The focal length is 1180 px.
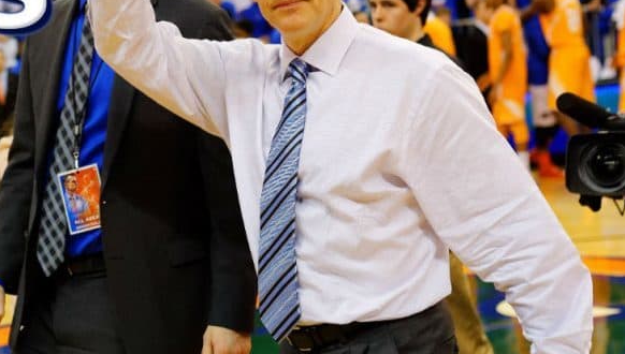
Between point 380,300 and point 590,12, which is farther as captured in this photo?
point 590,12

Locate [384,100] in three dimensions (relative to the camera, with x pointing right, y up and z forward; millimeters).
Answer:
(133, 142, 2185)

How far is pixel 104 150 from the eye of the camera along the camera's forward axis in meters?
2.68

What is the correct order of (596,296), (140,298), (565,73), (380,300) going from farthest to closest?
(565,73)
(596,296)
(140,298)
(380,300)

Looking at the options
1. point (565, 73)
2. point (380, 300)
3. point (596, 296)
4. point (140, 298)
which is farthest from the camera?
point (565, 73)

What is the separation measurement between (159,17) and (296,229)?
0.77 metres

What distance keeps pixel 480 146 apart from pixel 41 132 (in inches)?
44.6

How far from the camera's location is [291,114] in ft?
7.43

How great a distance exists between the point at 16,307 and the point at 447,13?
30.5 feet

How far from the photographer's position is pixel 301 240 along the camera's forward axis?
2239 mm

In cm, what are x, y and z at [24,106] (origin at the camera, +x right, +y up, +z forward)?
(-72, 18, 290)

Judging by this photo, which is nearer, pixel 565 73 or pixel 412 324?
pixel 412 324

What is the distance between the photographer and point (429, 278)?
7.38ft

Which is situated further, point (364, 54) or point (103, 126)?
point (103, 126)

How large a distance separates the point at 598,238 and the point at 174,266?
20.8 ft

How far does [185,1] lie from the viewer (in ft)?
9.19

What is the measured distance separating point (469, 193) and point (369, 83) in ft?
0.91

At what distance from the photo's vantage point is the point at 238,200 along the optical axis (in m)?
2.61

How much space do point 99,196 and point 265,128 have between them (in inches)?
21.6

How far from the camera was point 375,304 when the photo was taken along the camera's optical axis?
217 cm

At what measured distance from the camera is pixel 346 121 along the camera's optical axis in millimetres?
2204

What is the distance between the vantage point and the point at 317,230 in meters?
2.22

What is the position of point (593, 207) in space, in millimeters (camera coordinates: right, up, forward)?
(755, -82, 3237)
